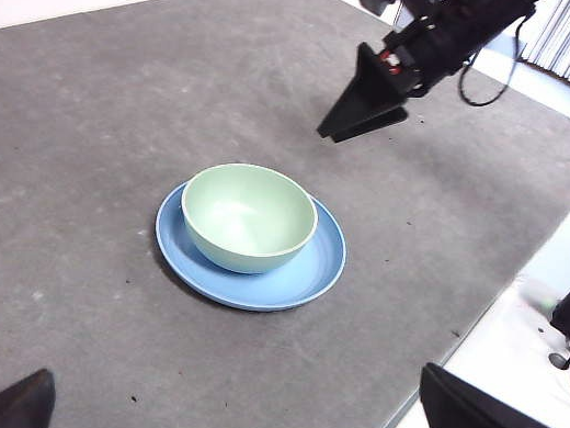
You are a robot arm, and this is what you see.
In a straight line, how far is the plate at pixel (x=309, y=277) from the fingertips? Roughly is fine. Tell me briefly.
That's about 39 cm.
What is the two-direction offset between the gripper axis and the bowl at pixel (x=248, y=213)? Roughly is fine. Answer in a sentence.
The gripper should go 1 cm to the right and 8 cm down.
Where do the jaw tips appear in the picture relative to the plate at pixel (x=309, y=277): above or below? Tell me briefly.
The jaw tips appear below the plate at pixel (x=309, y=277) in the picture.
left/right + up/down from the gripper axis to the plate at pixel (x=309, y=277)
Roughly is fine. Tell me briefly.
It's 7 cm to the right and 12 cm down.
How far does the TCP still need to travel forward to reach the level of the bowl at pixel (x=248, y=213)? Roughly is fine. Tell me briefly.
Estimated 44 cm.
